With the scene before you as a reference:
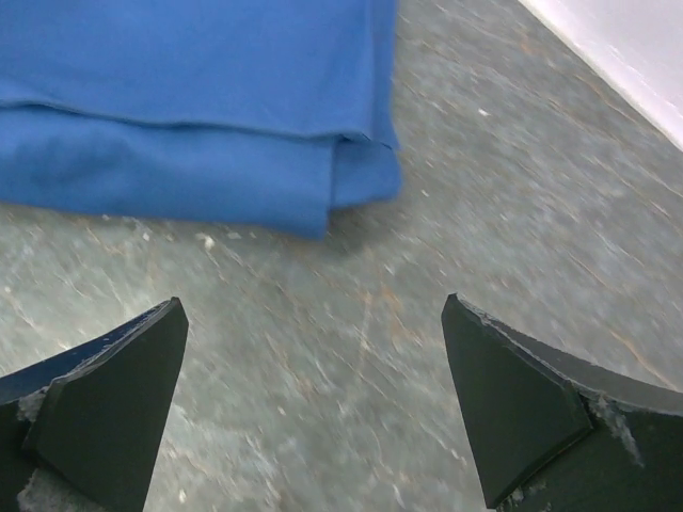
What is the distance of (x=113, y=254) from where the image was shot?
0.982 ft

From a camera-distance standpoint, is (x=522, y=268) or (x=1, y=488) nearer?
(x=1, y=488)

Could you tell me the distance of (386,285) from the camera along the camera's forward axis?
0.327 metres

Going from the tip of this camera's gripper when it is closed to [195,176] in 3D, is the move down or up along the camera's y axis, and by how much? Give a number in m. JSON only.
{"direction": "up", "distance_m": 0.061}

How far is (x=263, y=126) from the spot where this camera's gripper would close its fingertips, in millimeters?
138

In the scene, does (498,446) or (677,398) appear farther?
(498,446)

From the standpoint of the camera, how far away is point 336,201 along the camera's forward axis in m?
0.268

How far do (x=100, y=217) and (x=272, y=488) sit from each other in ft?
0.685

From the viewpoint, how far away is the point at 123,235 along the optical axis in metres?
0.304

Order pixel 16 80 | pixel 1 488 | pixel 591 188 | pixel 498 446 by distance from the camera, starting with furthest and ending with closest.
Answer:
1. pixel 591 188
2. pixel 16 80
3. pixel 498 446
4. pixel 1 488

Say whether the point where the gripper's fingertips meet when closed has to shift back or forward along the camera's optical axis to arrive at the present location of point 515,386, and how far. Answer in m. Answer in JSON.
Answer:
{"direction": "back", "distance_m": 0.052}

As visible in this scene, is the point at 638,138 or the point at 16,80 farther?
the point at 638,138

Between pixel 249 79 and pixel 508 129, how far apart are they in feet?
0.758

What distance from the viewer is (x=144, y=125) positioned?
0.245 m

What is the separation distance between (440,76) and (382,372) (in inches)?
9.95

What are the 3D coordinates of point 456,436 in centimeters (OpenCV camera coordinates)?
(7.4, 11.8, 30.2)

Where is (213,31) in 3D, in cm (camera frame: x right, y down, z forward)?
(-7.7, -13.6, 27.4)

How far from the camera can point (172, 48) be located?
26.7cm

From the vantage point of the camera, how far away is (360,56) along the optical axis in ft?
0.924

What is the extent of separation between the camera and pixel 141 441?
10.9cm

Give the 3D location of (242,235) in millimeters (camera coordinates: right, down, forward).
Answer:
(-69, -14, 319)

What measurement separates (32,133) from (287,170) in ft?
0.452

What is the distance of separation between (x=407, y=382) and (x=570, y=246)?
170 millimetres

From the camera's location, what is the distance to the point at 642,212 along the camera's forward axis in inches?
15.20

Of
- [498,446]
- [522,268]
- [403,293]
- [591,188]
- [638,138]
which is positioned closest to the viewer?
[498,446]

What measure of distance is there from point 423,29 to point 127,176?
0.291 m

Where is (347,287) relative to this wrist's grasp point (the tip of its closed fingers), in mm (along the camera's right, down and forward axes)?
(13, 5, 172)
